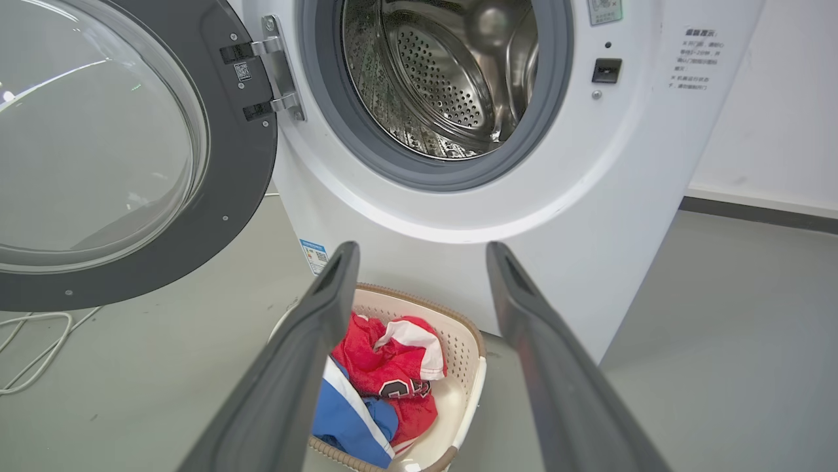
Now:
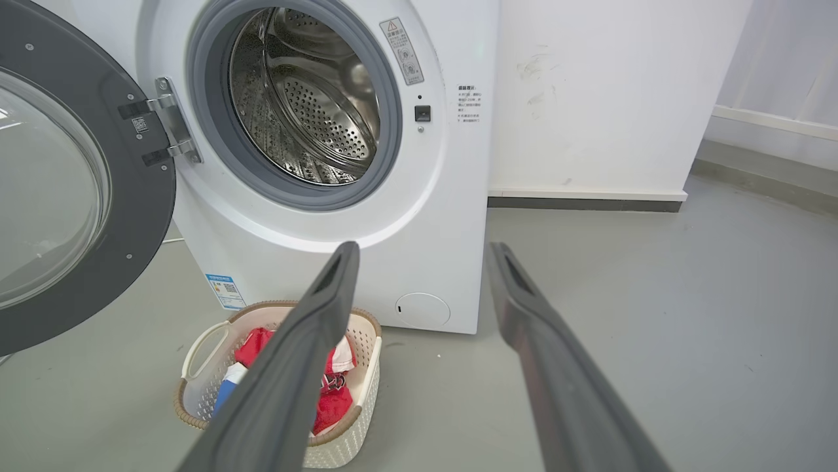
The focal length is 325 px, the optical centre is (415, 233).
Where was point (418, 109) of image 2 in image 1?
[600, 63]
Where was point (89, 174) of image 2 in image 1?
[187, 126]
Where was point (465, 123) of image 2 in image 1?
[681, 90]
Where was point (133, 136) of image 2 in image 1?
[234, 84]
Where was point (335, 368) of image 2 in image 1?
[423, 375]
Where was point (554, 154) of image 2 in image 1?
[727, 142]
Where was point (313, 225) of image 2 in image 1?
[418, 207]
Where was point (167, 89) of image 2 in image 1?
[274, 30]
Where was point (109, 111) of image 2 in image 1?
[210, 53]
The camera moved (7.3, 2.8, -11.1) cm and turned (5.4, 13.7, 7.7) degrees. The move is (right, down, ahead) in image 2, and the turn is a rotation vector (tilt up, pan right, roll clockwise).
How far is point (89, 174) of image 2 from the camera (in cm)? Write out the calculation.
Match in image 1: (187, 126)
Lens distortion: too large to triangulate
Depth ≈ 43.4 cm
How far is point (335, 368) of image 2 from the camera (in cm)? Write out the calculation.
Match in image 1: (423, 375)
Lens distortion: small
Without the rotation = (423, 375) rotated by (-5.4, -13.7, -7.7) degrees = (366, 419)
Shift in y = 419 − 368 = 51 px
Pixels from centre = 419 − 233 = 186 px
Depth = (focal length × move down − pixels from centre × move ahead) ÷ shift = (325 × 2.8 − 186 × (-11.1)) ÷ 51 = (910 − (-2064.6)) ÷ 51 = 2974.6 ÷ 51 = 58.3 cm
